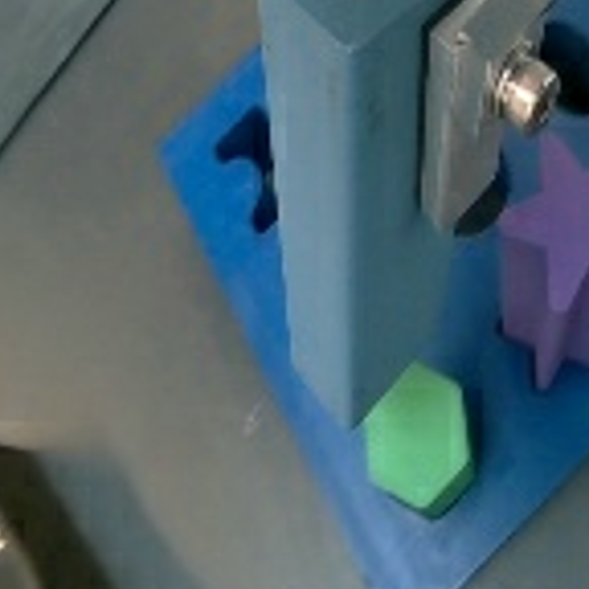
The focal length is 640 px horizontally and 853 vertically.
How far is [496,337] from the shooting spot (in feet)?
0.919

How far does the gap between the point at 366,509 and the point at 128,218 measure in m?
0.219

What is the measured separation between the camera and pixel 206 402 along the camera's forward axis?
37.4cm

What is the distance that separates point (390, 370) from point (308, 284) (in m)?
0.036

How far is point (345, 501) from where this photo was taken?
0.941 ft

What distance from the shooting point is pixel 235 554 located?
1.147 ft

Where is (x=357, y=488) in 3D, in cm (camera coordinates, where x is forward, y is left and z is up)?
(28.6, -2.9, -6.5)

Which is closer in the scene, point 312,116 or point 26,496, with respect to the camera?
point 312,116

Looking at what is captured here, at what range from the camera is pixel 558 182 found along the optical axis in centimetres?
18.6

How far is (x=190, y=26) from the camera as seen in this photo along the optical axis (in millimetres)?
436

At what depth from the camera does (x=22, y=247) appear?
0.439 m

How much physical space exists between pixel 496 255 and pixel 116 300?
0.235 meters

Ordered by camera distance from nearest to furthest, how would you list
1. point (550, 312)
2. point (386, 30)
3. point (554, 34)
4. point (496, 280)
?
point (386, 30), point (550, 312), point (496, 280), point (554, 34)

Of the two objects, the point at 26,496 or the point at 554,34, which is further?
the point at 26,496

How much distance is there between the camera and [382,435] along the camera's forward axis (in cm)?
23.7

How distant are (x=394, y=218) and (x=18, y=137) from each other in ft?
1.283

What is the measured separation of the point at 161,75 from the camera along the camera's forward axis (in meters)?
0.435

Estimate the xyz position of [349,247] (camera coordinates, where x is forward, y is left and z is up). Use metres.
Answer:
(0.137, -0.012, 0.008)

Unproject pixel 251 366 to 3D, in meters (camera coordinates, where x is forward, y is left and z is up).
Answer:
(0.370, 0.023, -0.030)

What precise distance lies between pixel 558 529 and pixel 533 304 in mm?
117

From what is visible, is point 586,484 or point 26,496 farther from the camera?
point 26,496

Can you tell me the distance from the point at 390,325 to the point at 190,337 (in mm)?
238

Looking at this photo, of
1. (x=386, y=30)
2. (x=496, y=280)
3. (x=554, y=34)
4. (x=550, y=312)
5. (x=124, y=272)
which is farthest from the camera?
(x=124, y=272)
